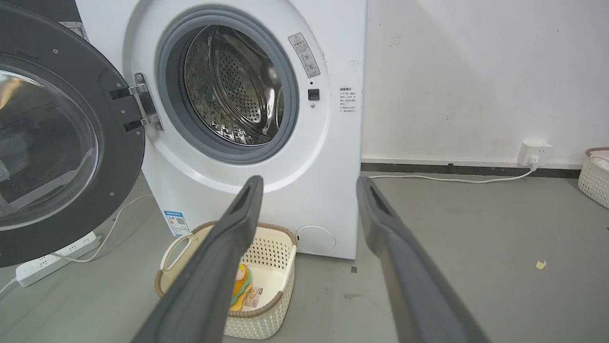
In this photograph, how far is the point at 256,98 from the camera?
887 millimetres

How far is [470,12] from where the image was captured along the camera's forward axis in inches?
29.05

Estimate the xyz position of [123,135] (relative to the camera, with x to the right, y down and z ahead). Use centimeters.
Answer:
(-40.5, -7.7, 52.2)

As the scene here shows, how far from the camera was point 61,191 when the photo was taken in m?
0.434

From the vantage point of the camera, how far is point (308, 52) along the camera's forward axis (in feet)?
1.411

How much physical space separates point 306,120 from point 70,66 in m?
0.463

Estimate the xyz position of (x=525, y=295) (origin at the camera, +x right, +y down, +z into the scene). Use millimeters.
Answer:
(559, 317, 549)

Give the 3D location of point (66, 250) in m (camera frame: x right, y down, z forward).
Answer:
(-0.827, 0.287, 0.779)

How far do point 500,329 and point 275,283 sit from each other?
21.32 inches

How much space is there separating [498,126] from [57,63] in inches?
51.98

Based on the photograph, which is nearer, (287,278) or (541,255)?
(287,278)

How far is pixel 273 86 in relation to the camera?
857 mm

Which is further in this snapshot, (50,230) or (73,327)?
(73,327)

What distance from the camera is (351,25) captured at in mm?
378

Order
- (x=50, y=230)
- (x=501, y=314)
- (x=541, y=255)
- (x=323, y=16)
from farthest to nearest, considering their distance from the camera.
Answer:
1. (x=541, y=255)
2. (x=501, y=314)
3. (x=50, y=230)
4. (x=323, y=16)

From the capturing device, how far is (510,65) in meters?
0.789

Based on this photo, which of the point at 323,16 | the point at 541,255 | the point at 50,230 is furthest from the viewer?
the point at 541,255

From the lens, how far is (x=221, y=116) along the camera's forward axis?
2.618 feet

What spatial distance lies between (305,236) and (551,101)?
1032mm

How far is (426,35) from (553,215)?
766mm

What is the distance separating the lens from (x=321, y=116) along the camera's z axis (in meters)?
0.483

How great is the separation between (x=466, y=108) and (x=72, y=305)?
1.453 meters

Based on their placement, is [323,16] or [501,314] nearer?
[323,16]
